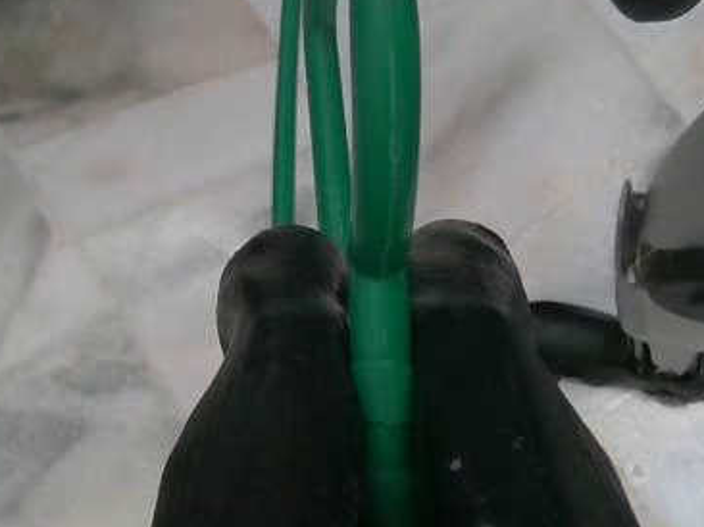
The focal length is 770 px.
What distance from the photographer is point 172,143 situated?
2.649 ft

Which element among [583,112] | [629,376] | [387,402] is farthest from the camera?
[583,112]

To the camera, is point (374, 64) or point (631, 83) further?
point (631, 83)

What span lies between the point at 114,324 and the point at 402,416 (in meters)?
0.72

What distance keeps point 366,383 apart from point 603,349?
665mm

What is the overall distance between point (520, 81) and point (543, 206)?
0.463 ft

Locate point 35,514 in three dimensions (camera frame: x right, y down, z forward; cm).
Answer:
(-29.3, 23.4, 70.0)

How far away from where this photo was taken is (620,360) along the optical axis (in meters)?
0.69

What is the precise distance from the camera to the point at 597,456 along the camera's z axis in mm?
66

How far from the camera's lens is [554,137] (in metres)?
0.80

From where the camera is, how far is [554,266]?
0.76m

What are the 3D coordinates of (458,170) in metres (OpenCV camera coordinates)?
(0.108, -0.094, 0.787)

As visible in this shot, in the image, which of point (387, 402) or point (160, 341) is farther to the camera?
point (160, 341)

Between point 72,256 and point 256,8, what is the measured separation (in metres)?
0.34

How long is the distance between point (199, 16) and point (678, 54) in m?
0.52

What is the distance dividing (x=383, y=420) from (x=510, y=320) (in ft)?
0.06

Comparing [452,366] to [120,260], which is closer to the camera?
[452,366]

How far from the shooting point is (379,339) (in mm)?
73

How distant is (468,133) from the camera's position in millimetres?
799

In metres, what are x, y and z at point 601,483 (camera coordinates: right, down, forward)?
(0.020, 0.018, 0.064)

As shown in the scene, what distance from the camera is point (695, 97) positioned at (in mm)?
813

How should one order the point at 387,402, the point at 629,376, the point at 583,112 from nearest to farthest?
the point at 387,402 < the point at 629,376 < the point at 583,112

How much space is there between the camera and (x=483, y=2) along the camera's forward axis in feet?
2.77
